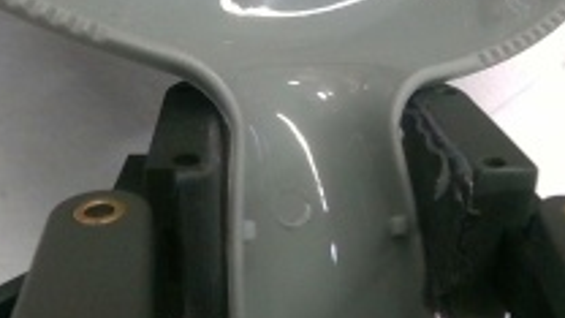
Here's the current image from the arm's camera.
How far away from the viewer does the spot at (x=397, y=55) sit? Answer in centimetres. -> approx. 10.4 cm
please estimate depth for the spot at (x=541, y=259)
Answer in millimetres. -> approx. 71 mm
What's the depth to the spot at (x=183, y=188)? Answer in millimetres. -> approx. 73 mm
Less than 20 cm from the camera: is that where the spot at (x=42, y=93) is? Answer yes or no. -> yes
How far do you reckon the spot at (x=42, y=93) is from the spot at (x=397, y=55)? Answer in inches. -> approx. 3.4 in
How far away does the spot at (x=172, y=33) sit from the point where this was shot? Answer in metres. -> approx. 0.109 m
